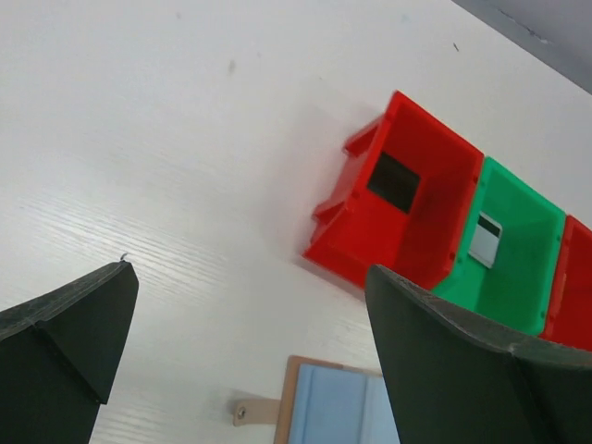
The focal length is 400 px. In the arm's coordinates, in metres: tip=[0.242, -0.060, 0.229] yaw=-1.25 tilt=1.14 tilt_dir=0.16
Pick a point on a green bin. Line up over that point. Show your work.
Green bin: at (497, 282)
Going straight down, the gripper lands at: (178, 297)
Gap right in the image ≈ 0.353 m
Gap up in the image ≈ 0.023 m
Image right, in the arm's axes = (cos(yaw), sin(yaw)) = (cos(-1.25), sin(-1.25)) = (0.315, -0.949)
Image up, in the arm's axes = (-sin(yaw), cos(yaw)) = (0.949, 0.315)
Move = gap right × image right + gap up × image up = 0.353 × (0.315, -0.949) + 0.023 × (0.949, 0.315) = (0.133, -0.328) m
Target = tip + move = (0.242, -0.060) + (0.133, -0.328) = (0.375, -0.388) m
Length of the move = √(0.133² + (-0.328)²) = 0.354 m
Already lined up (within 0.02 m)? 0.354 ≥ 0.02, so no
